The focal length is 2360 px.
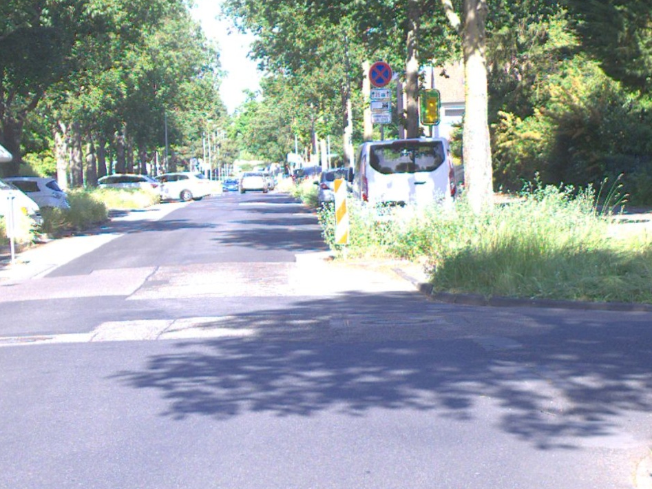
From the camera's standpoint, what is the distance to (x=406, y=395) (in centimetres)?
1558

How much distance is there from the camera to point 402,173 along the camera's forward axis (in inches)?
1748

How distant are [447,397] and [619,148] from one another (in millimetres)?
49172

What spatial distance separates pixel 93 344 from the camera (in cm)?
2077

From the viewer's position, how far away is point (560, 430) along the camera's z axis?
13.8 meters

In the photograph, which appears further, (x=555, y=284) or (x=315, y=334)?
(x=555, y=284)

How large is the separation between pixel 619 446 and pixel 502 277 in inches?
536

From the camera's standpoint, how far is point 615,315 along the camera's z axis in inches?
908

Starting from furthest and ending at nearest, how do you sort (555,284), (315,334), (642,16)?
(642,16) > (555,284) > (315,334)

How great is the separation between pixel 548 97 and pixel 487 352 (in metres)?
59.2

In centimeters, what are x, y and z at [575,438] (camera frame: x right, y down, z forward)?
(141, 108, 1336)

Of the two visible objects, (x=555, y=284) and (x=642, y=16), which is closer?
(x=555, y=284)

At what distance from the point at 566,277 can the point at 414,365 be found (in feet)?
26.4

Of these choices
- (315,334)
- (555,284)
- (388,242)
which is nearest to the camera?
(315,334)

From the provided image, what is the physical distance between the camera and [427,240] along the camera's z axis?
3594 cm

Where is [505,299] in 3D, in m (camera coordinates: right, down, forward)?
(1.95, 0.60, 25.64)

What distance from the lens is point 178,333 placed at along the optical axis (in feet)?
72.8

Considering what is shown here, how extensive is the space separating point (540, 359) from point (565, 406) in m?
3.02

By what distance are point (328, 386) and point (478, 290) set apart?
34.5ft

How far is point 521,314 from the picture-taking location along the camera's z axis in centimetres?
2326

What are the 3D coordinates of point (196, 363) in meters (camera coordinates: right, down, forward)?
(-1.00, 0.91, 18.31)

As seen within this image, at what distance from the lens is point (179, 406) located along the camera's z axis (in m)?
15.1

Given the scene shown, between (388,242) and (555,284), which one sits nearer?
(555,284)
